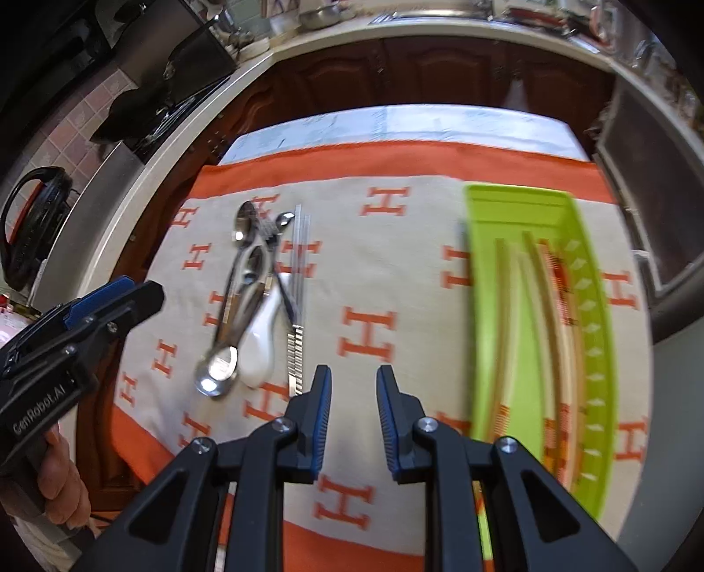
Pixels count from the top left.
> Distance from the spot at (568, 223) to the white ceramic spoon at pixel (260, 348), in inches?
12.6 in
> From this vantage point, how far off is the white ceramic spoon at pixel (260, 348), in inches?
9.3 in
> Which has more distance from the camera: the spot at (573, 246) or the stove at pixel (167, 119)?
The stove at pixel (167, 119)
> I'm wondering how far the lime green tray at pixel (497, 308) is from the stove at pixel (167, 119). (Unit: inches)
33.7 in
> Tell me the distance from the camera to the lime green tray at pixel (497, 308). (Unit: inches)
8.1 in
